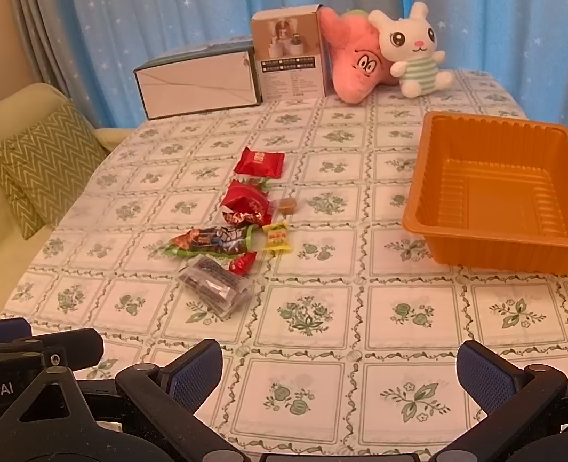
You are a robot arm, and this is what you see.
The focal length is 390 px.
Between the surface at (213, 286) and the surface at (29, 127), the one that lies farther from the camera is the surface at (29, 127).
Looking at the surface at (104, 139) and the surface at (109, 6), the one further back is the surface at (104, 139).
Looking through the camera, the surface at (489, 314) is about 324 mm away.
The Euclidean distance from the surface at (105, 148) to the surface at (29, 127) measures 326 mm.
